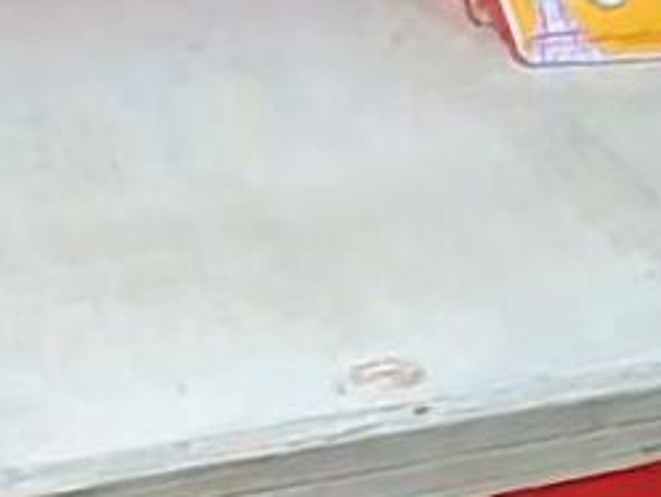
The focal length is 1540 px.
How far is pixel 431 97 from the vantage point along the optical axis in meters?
0.504

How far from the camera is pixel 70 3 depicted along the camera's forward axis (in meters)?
0.558

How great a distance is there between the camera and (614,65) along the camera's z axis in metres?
0.536

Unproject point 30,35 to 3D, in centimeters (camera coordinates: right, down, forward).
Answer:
(-9.8, -6.9, 52.5)

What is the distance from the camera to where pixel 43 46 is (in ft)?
1.694

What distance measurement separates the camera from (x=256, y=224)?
41.3 centimetres

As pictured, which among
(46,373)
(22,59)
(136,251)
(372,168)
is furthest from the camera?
(22,59)

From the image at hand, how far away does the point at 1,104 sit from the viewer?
1.550ft

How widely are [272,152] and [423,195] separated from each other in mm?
50

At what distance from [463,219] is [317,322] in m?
0.073

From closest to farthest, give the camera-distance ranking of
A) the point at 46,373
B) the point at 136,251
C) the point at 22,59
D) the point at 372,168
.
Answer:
the point at 46,373
the point at 136,251
the point at 372,168
the point at 22,59

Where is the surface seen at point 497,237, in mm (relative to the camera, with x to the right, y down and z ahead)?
(45, -3, 416)

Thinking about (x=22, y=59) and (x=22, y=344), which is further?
(x=22, y=59)

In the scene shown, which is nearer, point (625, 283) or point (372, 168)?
point (625, 283)

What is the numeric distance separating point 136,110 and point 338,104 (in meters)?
0.064

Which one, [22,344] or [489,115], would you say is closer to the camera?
[22,344]

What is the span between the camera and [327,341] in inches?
14.22

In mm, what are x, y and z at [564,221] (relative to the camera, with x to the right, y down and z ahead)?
(65, -8, 429)

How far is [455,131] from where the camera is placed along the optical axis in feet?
1.572

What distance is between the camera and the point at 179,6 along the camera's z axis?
565 millimetres

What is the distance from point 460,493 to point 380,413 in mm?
26

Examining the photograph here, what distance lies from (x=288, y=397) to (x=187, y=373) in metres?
0.024

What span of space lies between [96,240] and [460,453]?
12.5cm
